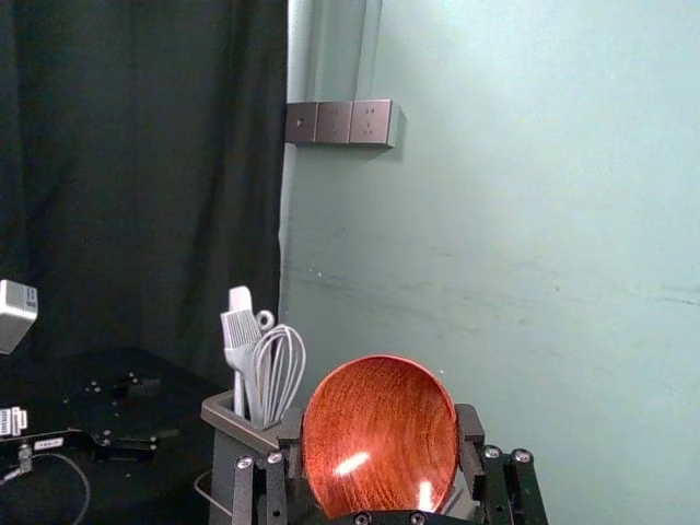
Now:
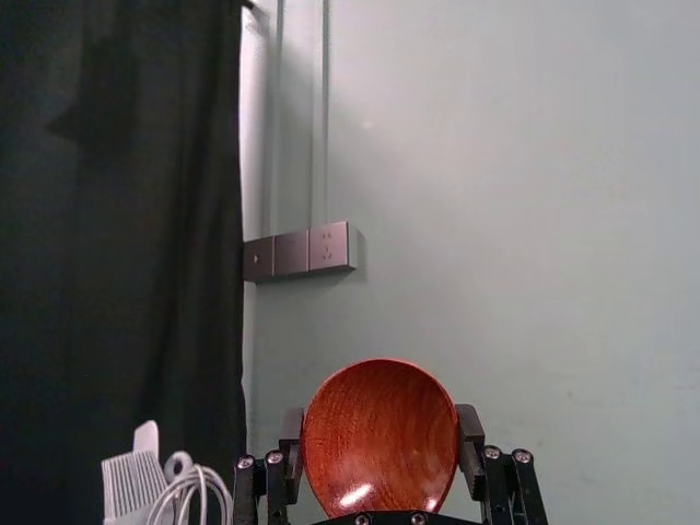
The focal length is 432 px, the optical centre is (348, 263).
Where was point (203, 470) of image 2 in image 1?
[288, 328]
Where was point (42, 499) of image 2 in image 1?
[125, 306]
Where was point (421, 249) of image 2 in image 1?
[458, 139]
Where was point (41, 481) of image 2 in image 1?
[122, 294]
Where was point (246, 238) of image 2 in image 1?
[290, 100]
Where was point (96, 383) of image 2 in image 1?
[159, 223]
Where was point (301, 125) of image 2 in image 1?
out of view
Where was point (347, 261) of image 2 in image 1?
[386, 140]
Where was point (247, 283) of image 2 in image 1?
[289, 145]
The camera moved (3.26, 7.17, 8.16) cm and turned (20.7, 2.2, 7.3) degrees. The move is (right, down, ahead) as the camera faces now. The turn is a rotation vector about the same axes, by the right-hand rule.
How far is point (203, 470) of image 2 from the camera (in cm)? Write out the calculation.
Same point in image 1: (288, 328)
Lens distortion: small
Without the rotation = (288, 328) rotated by (-20.7, -2.2, -7.3) degrees = (282, 515)
Disparity in x = 282 - 203 = 79 px
Pixels from centre = 282 - 348 = -66 px
Depth = (focal length * move right - pixels from centre * move ahead) / disparity = (432 * 3.26 - (-66) * 8.16) / 79 = (1408.32 - (-538.56)) / 79 = 1946.88 / 79 = 24.6 cm
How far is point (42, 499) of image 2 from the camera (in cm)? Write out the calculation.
Same point in image 1: (125, 306)
Lens distortion: small
Without the rotation = (125, 306) rotated by (-20.7, -2.2, -7.3) degrees = (93, 515)
Disparity in x = 93 - 42 = 51 px
Pixels from centre = 93 - 348 = -255 px
Depth = (focal length * move right - pixels from centre * move ahead) / disparity = (432 * 3.26 - (-255) * 8.16) / 51 = (1408.32 - (-2080.8)) / 51 = 3489.12 / 51 = 68.4 cm
